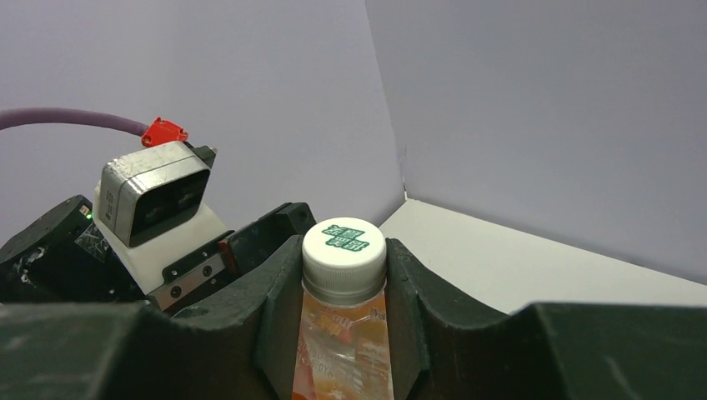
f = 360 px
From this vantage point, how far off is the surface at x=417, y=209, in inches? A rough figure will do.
40 inches
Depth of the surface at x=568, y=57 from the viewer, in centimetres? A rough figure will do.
60 centimetres
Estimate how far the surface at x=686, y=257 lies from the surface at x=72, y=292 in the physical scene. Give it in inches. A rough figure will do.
35 inches
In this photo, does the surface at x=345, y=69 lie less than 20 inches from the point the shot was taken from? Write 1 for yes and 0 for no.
0
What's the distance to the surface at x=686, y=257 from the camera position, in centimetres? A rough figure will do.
65 centimetres
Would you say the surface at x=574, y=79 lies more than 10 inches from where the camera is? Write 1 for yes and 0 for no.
1
